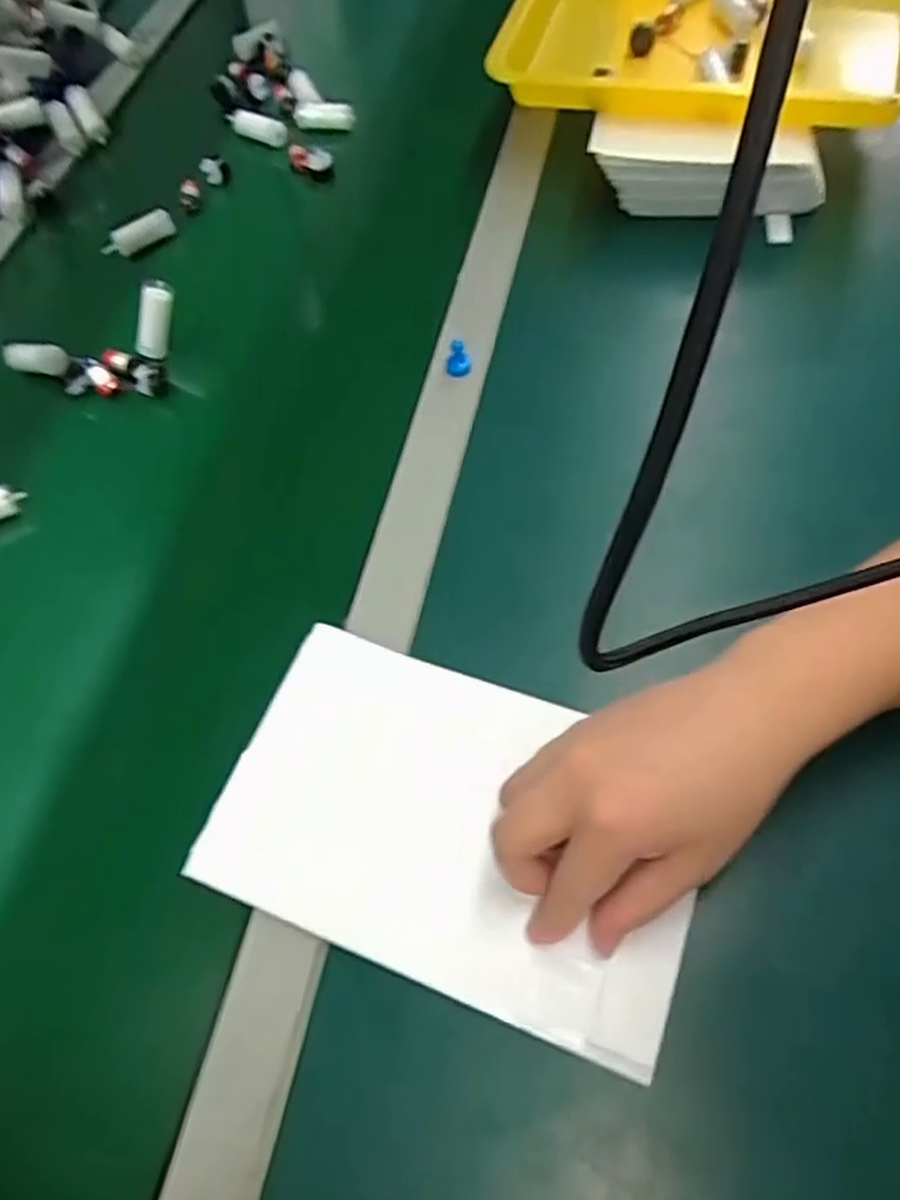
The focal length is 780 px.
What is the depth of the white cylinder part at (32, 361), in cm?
59.1
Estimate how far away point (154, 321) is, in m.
0.576
